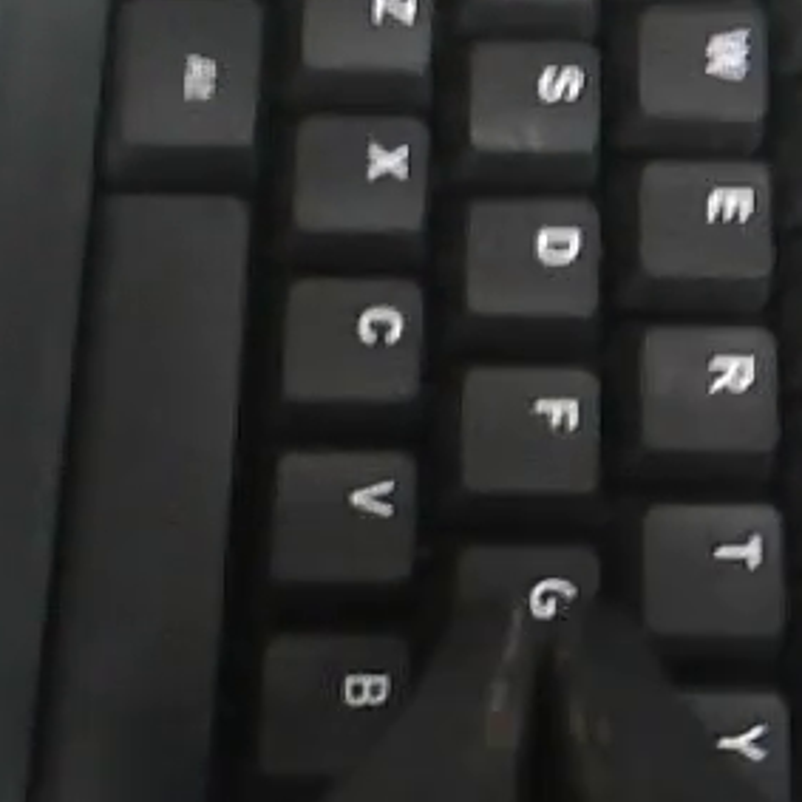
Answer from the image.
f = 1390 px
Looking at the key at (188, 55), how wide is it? About 1.6 cm.
